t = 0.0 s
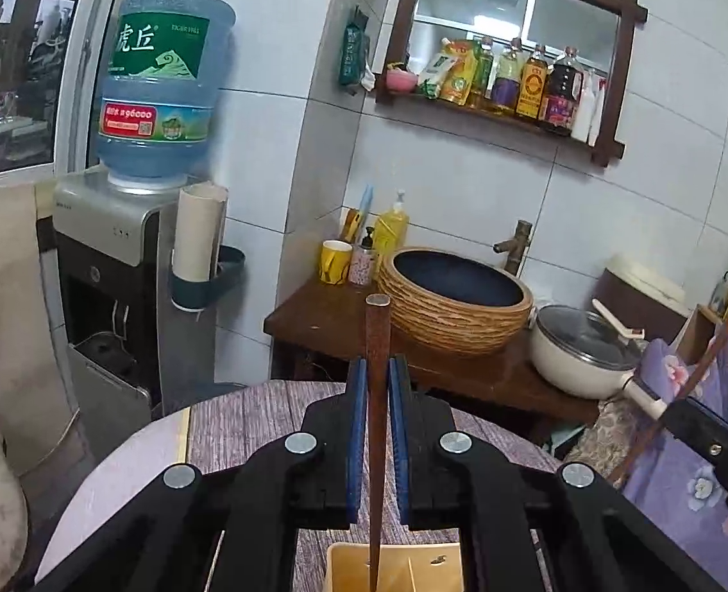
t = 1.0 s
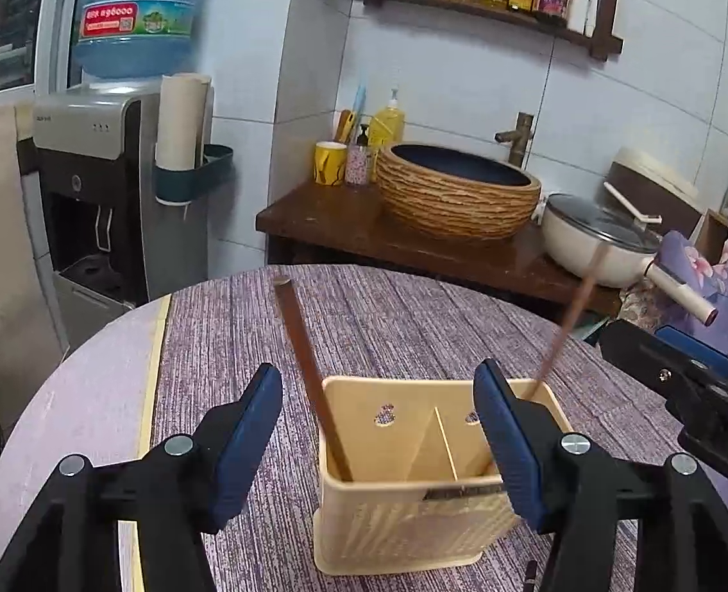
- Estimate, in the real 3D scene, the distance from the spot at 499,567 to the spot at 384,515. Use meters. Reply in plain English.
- Measured point to point, the spot at 499,567 and the spot at 384,515 are 0.168 metres apart.
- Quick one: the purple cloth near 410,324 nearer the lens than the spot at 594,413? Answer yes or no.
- No
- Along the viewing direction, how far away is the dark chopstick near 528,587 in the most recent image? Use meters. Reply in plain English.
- The dark chopstick near 528,587 in the most recent image lies at roughly 0.234 metres from the camera.
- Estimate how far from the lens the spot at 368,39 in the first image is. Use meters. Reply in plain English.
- The depth at the spot at 368,39 in the first image is 0.832 metres.
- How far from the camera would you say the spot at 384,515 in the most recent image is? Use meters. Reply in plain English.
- The estimated depth of the spot at 384,515 in the most recent image from the camera is 0.180 metres.
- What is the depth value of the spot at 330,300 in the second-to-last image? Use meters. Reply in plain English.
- The distance from the camera to the spot at 330,300 in the second-to-last image is 1.024 metres.
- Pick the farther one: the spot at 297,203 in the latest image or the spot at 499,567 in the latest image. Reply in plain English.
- Seen from the camera, of the spot at 297,203 in the latest image and the spot at 499,567 in the latest image the further one is the spot at 297,203 in the latest image.
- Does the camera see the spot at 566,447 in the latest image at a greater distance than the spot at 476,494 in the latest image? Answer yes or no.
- No
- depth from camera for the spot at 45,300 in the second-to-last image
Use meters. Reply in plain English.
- The z-distance from the camera to the spot at 45,300 in the second-to-last image is 0.722 metres.
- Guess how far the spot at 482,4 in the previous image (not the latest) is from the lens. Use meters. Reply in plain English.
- The camera is separated from the spot at 482,4 in the previous image (not the latest) by 0.886 metres.
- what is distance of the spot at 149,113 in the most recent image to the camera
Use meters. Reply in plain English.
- The depth of the spot at 149,113 in the most recent image is 0.563 metres.
